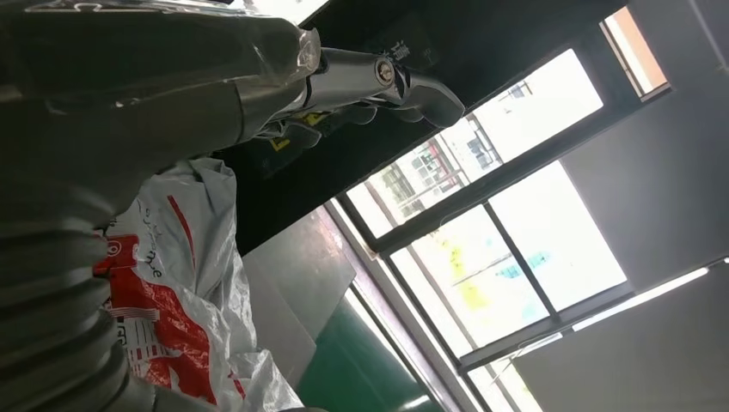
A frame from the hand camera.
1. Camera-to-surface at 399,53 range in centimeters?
~30.3 cm
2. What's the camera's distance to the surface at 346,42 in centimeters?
~31.0 cm
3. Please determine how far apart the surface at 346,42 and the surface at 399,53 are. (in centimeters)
~4.6 cm
